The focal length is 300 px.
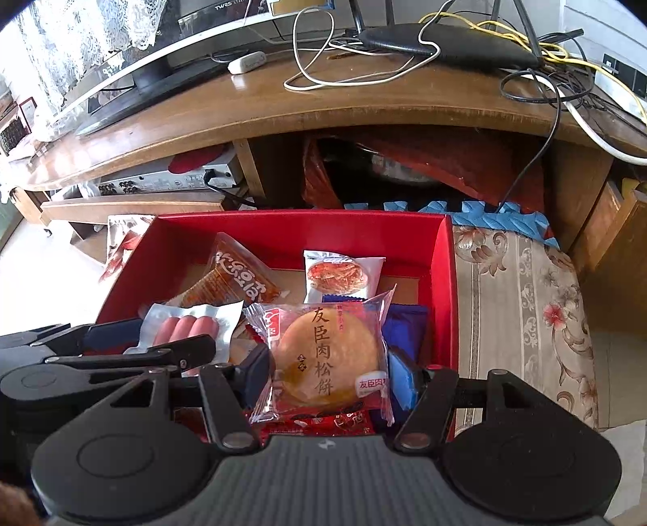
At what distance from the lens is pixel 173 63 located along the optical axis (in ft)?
1.762

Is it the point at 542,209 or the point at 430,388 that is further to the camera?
the point at 542,209

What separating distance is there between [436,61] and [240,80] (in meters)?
0.254

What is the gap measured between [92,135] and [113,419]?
0.659 m

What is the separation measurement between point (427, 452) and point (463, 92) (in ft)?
0.909

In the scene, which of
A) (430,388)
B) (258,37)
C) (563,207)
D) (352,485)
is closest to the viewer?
(352,485)

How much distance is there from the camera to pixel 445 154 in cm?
30.2

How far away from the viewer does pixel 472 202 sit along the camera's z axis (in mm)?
308

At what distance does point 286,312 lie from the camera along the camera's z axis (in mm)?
143

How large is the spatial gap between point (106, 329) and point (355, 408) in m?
0.177

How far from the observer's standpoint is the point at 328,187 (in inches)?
13.36

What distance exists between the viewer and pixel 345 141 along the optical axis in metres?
0.332

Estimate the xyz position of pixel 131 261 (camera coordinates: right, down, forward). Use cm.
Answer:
(-18.7, -1.9, 24.5)

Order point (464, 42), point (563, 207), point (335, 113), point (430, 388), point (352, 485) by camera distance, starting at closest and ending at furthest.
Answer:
point (352, 485) < point (430, 388) < point (335, 113) < point (464, 42) < point (563, 207)

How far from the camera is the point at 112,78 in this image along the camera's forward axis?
40.0cm

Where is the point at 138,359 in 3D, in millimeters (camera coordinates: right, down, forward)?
(-87, 36, 117)

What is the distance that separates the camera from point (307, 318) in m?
0.138

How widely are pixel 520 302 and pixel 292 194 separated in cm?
28.7

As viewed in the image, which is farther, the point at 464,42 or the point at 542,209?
the point at 542,209

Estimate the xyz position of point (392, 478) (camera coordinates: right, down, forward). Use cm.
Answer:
(1.2, 3.6, 4.5)

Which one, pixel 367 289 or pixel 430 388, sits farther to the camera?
pixel 367 289

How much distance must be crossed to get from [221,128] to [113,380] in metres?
0.228

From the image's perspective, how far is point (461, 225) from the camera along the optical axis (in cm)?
26.5
